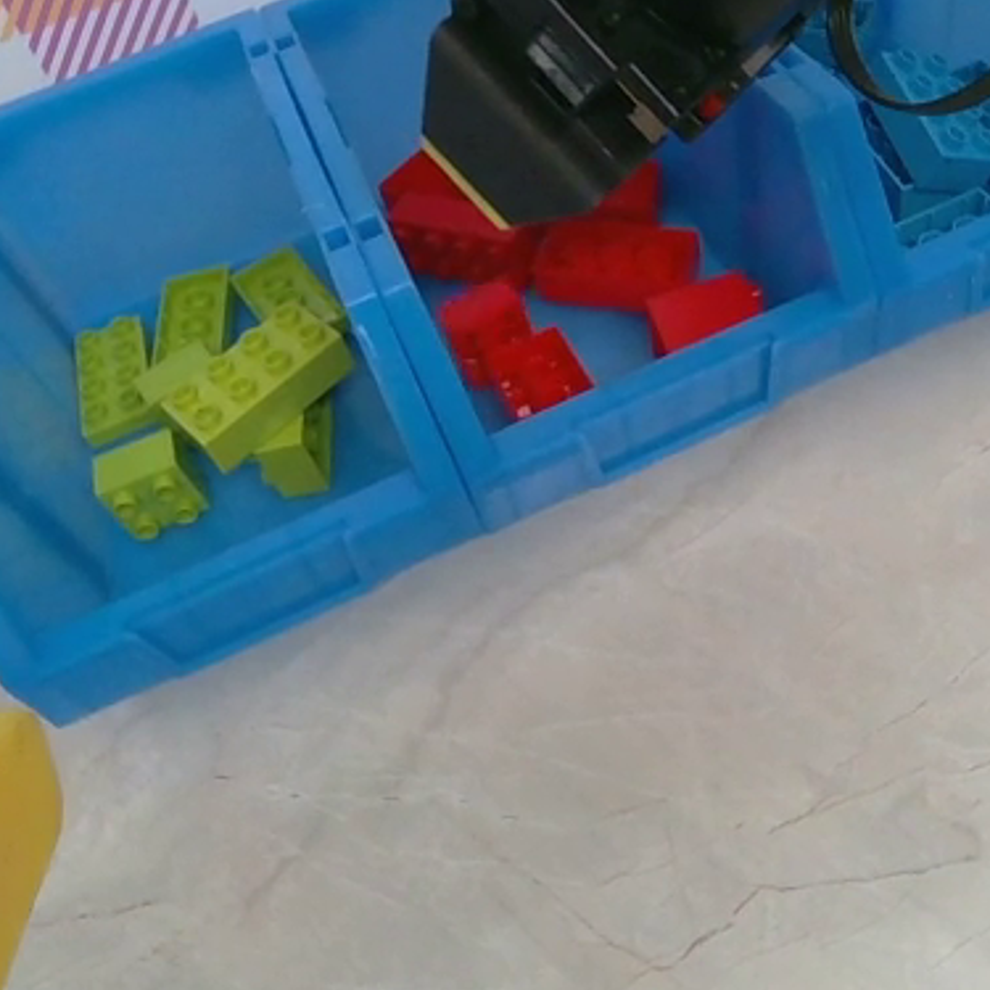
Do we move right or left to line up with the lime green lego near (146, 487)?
left

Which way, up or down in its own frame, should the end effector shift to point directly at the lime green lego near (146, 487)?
down

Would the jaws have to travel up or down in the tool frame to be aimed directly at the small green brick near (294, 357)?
down

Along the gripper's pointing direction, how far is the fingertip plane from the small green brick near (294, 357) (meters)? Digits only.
0.276

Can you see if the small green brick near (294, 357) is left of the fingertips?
Yes

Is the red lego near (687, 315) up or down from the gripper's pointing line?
down

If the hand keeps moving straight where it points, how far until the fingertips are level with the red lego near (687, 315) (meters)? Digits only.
0.290

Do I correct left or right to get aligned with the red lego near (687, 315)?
right

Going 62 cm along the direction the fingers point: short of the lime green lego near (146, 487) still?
No

